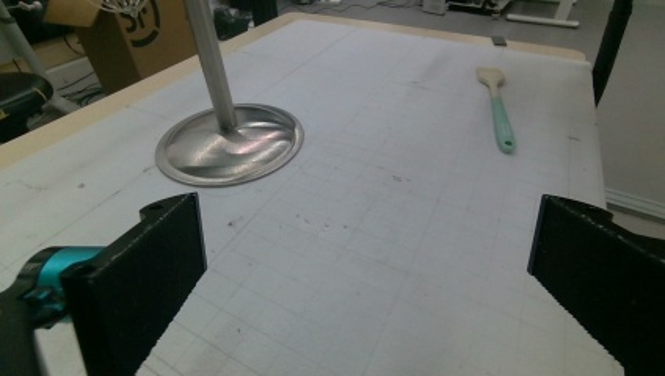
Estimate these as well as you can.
- Has the point at (157, 195) got more than 10 cm of space between it and the camera?
1. Yes
2. No
- 1
- Estimate the distance between the camera and the point at (634, 180).
1. 121 cm
2. 83 cm
- 1
- Say the depth of the point at (311, 101).
1. 41 cm
2. 104 cm
3. 66 cm
4. 26 cm
- 1
- Between the point at (634, 180) and the point at (577, 52), what's the distance?
1. 95 cm
2. 195 cm
- 1
- How far is the point at (577, 52) from where the picture was taken?
1. 19 cm
2. 11 cm
3. 56 cm
4. 33 cm
- 3
